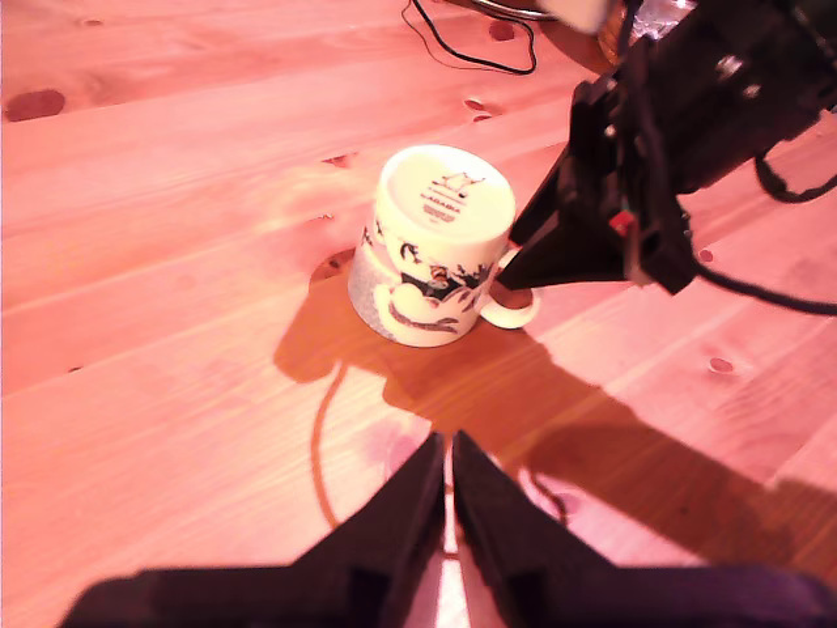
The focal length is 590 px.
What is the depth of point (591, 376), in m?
0.356
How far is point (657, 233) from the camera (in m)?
0.210
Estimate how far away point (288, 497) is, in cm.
27.1
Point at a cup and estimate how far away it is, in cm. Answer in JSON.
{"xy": [430, 249], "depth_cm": 28.5}
